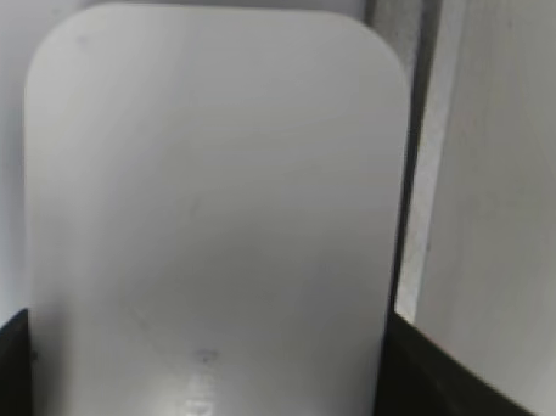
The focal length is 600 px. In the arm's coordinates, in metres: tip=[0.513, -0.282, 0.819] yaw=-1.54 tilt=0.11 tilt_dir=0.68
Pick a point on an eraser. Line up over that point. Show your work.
Eraser: at (209, 256)
Where the gripper would land: (200, 346)
Offset right in the picture ≈ 0.002 m
Offset up in the picture ≈ 0.027 m
Picture right, in the arm's axes = (cos(yaw), sin(yaw)) = (cos(-1.54), sin(-1.54)) = (0.031, -1.000)
Picture up, in the arm's axes = (-sin(yaw), cos(yaw)) = (1.000, 0.031)
Move = offset right × picture right + offset up × picture up = 0.002 × (0.031, -1.000) + 0.027 × (1.000, 0.031) = (0.027, -0.001) m
Target = tip + move = (0.513, -0.282) + (0.027, -0.001) = (0.540, -0.283) m
Distance to move = √(0.027² + (-0.001)²) = 0.027 m
Lined up before the move (within 0.02 m)? 0.027 ≥ 0.02, so no
